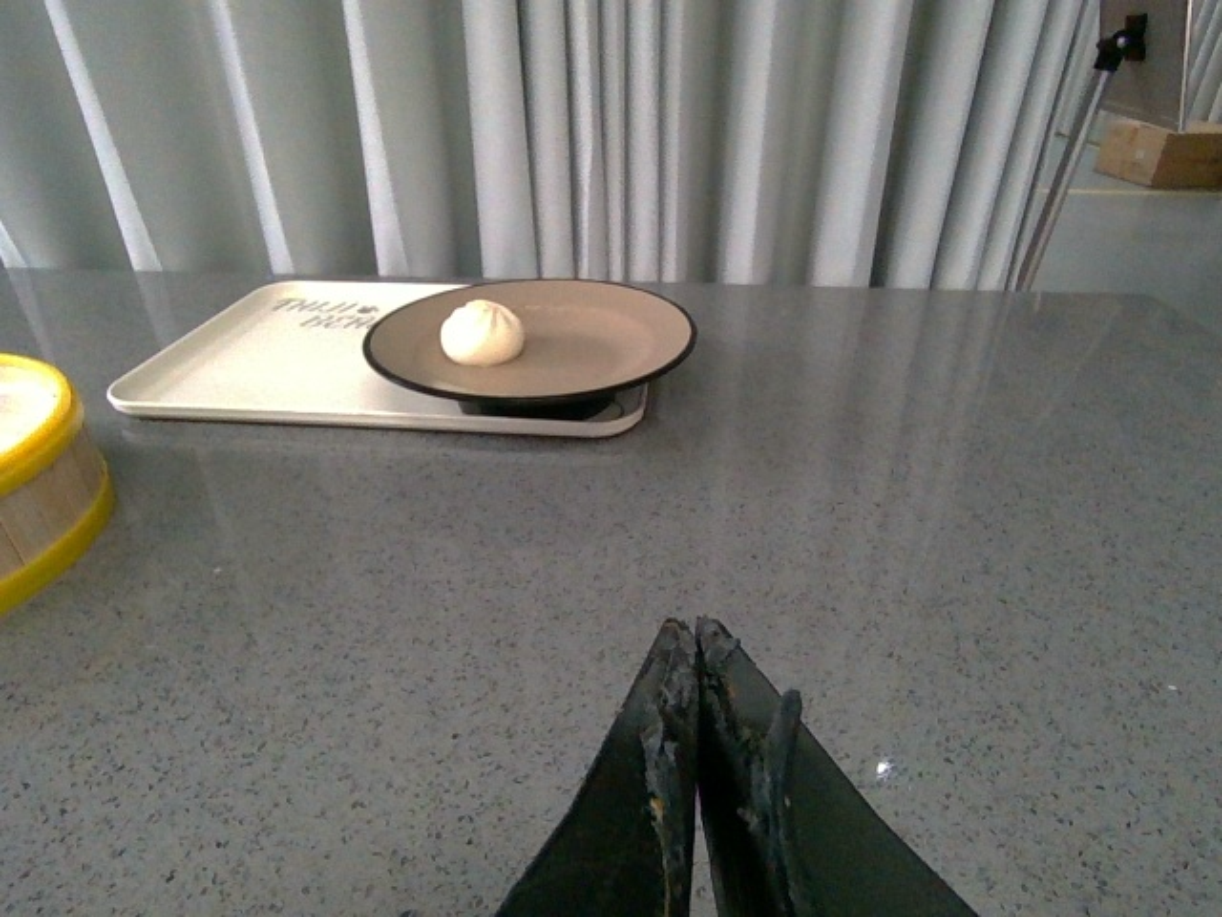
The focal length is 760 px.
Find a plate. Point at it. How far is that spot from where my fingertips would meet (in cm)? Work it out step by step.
Where the fingertips would meet: pixel (671, 638), depth ≈ 10.0 cm
Plate: pixel (600, 339), depth ≈ 56.0 cm
Forward = object depth - fingertip depth = 56.0 - 10.0 = 46.0 cm
Right of the fingertips ≈ -1.6 cm
Down from the fingertips ≈ -11.7 cm
Total distance = √(forward² + right² + down²) = √(46.0² + (-1.6)² + (-11.7)²) = 47.5 cm
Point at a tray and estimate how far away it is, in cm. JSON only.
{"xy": [277, 358], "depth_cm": 59.8}
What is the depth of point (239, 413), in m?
0.502
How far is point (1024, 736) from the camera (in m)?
0.288
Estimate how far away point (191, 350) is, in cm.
59.5
